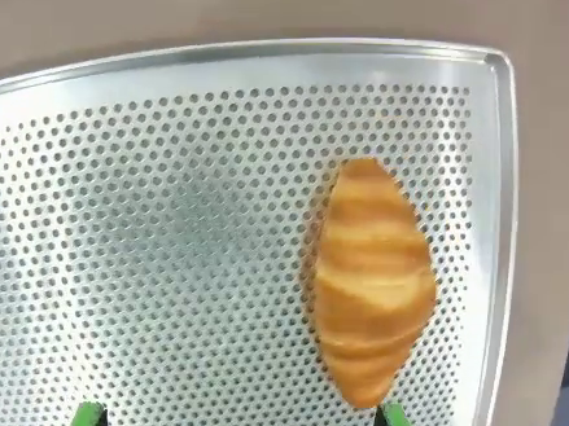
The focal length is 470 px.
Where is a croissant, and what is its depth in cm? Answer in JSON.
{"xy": [372, 281], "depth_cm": 22.5}
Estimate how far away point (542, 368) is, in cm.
31.4
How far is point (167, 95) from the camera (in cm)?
23.4
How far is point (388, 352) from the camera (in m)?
0.243
